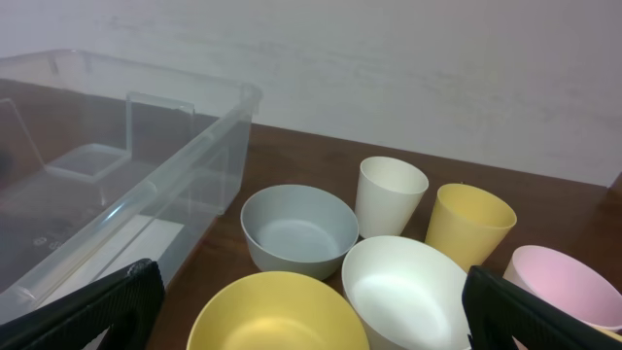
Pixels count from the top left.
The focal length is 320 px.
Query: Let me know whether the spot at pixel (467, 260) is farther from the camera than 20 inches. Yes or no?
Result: No
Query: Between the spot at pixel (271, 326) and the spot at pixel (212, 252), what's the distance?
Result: Approximately 4 inches
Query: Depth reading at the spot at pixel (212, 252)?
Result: Approximately 13 inches
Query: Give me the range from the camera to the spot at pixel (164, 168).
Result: Approximately 8 inches
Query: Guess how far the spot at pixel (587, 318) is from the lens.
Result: Approximately 10 inches
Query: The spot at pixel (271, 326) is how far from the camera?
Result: Approximately 10 inches
